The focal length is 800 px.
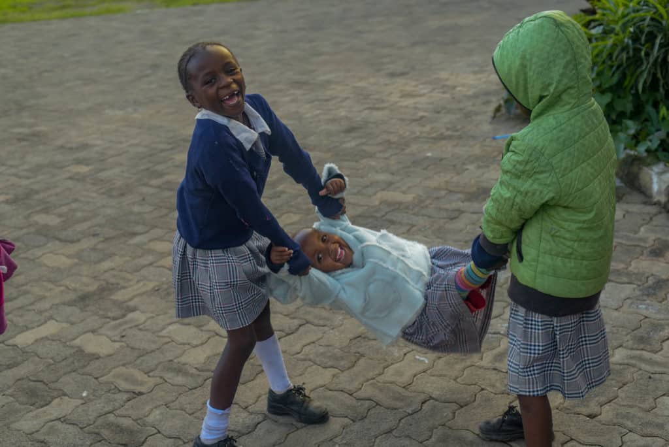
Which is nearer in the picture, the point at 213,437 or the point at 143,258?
the point at 213,437

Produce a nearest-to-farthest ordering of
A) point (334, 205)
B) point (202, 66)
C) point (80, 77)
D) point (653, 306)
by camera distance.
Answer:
1. point (202, 66)
2. point (334, 205)
3. point (653, 306)
4. point (80, 77)

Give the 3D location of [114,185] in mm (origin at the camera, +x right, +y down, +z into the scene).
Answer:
(-1854, -322, 6750)

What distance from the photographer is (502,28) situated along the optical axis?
11.6 meters

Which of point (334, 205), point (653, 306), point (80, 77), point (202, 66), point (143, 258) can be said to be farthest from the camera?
point (80, 77)

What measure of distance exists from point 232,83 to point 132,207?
3.62 m

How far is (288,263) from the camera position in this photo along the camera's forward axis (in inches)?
115

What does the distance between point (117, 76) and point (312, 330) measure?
7807 millimetres

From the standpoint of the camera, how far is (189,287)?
313 cm

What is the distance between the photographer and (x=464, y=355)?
380cm

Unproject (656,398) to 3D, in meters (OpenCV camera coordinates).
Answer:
(1.35, 0.73, 3.36)

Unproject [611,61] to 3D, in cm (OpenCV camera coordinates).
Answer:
(207, -121, 597)

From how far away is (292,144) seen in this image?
3180 millimetres

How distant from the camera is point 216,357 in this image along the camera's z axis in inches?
159

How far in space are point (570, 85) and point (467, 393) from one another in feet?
5.17

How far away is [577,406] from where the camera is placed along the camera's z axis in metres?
3.36

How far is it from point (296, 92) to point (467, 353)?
21.4 feet

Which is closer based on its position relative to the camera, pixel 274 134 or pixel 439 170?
pixel 274 134

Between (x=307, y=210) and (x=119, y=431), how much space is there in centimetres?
265

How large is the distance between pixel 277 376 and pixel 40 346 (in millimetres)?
1557

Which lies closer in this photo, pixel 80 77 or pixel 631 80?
pixel 631 80

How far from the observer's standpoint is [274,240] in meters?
2.88

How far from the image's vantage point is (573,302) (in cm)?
269
